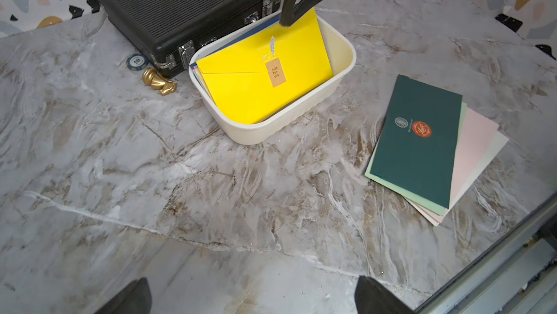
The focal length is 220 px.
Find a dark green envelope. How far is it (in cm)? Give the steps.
Pixel: (415, 141)
Opposite edges: (383, 129), (454, 151)
Apparent size = sqrt((454 - 383)**2 + (151 - 129)**2) = 74 px
Real size ~ 11.2 cm
Depth = focal length * real size / apparent size = 220 * 11.2 / 74 = 33.3 cm
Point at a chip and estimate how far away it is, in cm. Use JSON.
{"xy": [137, 61], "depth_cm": 39.5}
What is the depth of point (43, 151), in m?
0.32
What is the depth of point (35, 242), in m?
0.27
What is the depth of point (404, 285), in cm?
26.6
